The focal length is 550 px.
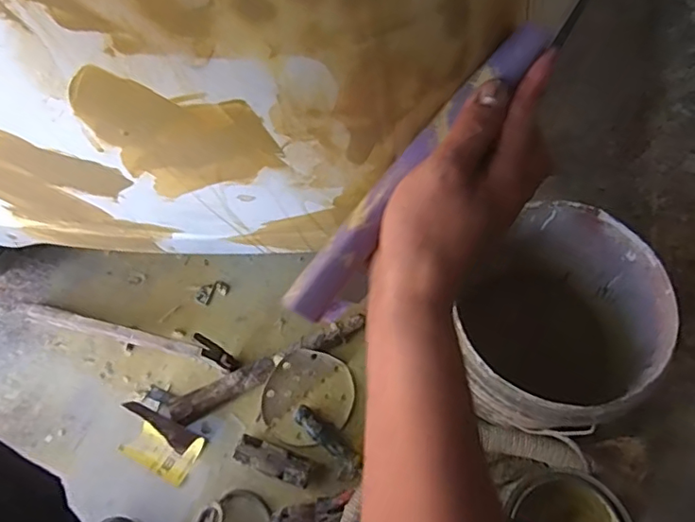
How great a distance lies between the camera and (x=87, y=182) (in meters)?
0.43

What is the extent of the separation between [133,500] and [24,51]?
0.72 m

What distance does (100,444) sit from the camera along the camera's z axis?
0.88 meters

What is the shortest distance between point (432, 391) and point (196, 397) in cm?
61.6

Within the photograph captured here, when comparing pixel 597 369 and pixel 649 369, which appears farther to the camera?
pixel 597 369

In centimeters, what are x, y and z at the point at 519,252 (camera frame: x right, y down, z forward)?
(27.6, -1.7, 87.0)

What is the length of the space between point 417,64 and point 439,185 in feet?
0.23

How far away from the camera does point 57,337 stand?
37.45 inches

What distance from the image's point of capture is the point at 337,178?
0.38 metres

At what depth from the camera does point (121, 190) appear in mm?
433

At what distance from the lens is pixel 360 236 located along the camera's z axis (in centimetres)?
34.6

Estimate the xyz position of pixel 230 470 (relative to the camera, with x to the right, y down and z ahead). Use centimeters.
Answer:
(-16.6, 29.6, 83.4)

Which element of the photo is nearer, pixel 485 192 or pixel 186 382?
pixel 485 192

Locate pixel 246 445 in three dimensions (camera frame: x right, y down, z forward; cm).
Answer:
(-14.1, 25.7, 81.8)

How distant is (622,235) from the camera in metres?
0.68

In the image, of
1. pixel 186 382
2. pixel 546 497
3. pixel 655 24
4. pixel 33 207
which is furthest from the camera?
pixel 655 24

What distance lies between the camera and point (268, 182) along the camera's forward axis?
14.83 inches

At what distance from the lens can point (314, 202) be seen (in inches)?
16.13

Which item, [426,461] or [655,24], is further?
[655,24]

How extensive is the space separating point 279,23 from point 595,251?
0.63 metres

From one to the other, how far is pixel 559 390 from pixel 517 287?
16.9 cm

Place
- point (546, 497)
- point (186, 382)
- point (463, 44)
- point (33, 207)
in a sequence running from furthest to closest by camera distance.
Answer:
1. point (186, 382)
2. point (546, 497)
3. point (33, 207)
4. point (463, 44)

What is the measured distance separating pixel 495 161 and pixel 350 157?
0.298 ft
